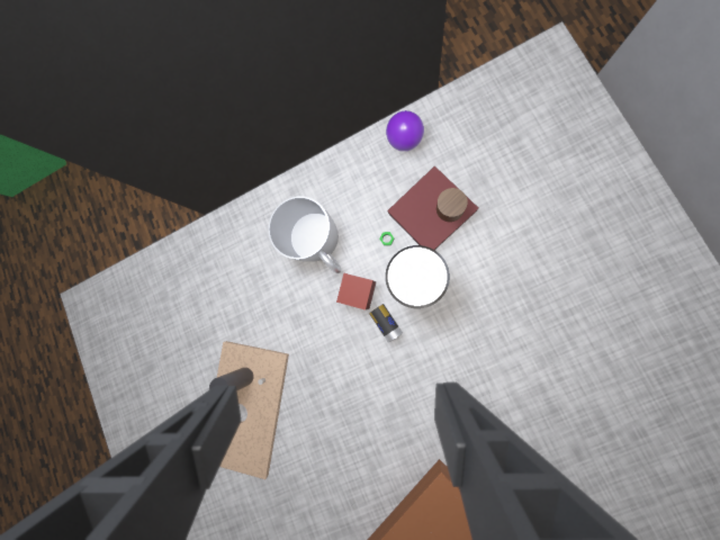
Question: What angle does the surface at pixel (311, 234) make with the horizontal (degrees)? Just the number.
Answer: 0

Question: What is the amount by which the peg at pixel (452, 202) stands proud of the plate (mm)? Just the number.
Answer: 32

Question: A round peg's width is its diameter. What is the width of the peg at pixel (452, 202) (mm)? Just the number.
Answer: 39

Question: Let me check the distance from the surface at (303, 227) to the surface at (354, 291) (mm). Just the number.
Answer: 139

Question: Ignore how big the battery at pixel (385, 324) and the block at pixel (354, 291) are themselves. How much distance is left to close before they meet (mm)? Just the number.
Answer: 5

